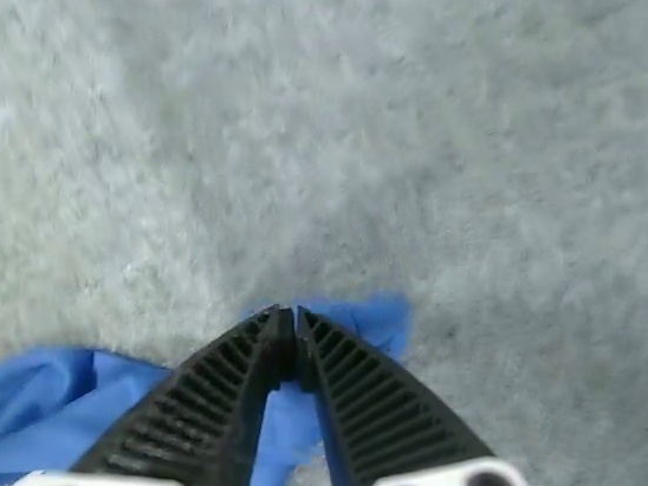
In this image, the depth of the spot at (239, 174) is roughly 9 inches.
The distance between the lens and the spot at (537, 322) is 9 inches.
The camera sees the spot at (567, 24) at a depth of 8 inches.
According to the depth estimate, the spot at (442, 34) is 9 inches from the camera.
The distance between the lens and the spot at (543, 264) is 9 inches.
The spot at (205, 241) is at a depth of 9 inches.
